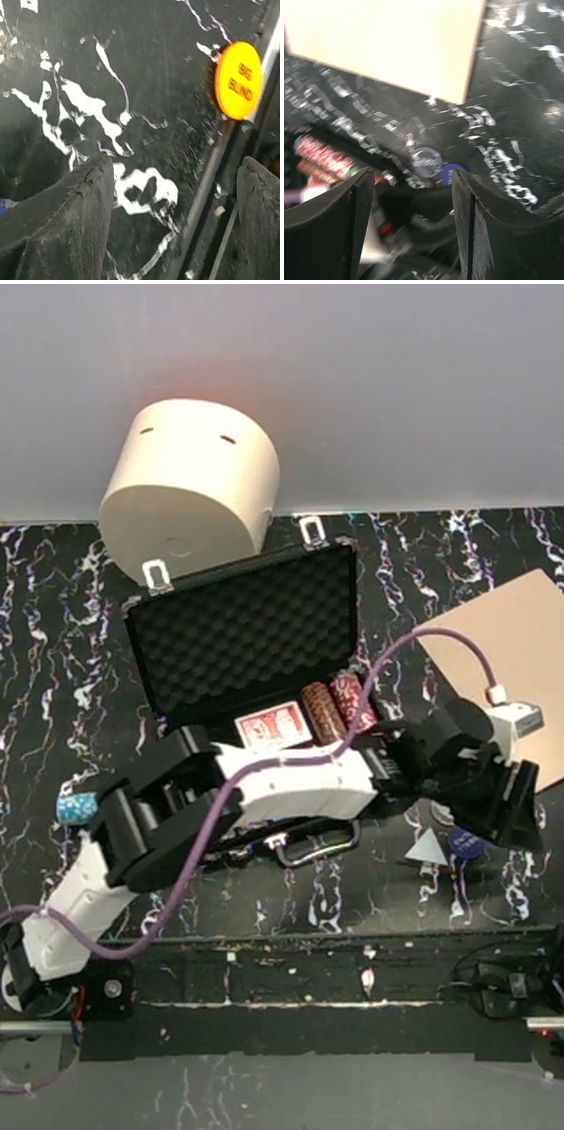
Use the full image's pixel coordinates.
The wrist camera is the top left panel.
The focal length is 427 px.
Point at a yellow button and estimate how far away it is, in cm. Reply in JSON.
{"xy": [237, 79], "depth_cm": 26.7}
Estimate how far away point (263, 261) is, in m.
0.095
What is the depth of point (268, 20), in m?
0.298
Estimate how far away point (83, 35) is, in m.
0.197
